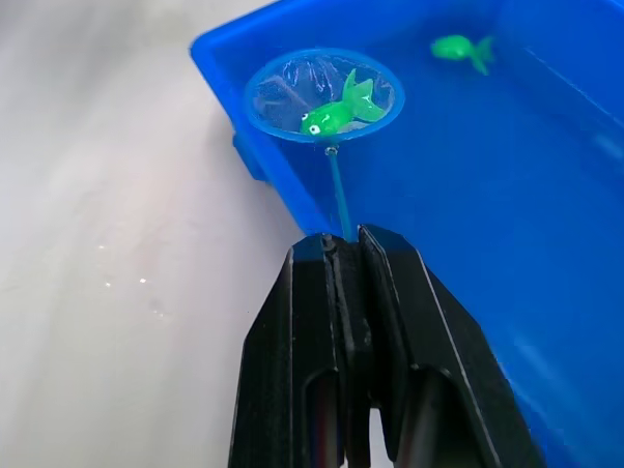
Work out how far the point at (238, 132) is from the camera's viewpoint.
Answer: Roughly 19.6cm
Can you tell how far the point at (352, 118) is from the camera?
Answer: Roughly 18.1cm
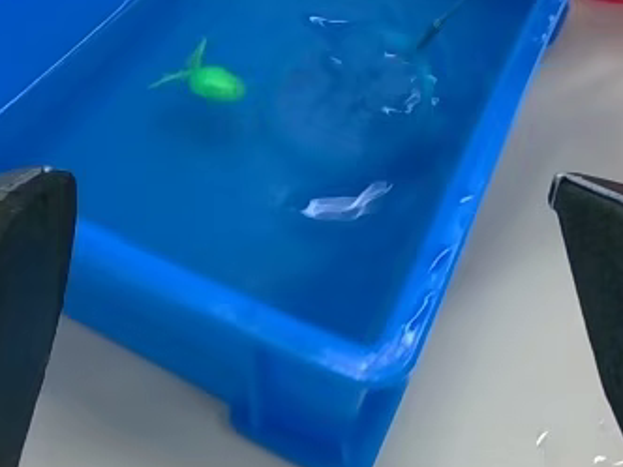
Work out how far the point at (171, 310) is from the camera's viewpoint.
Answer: Roughly 18.2cm
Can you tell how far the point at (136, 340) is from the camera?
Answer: Roughly 23.0cm
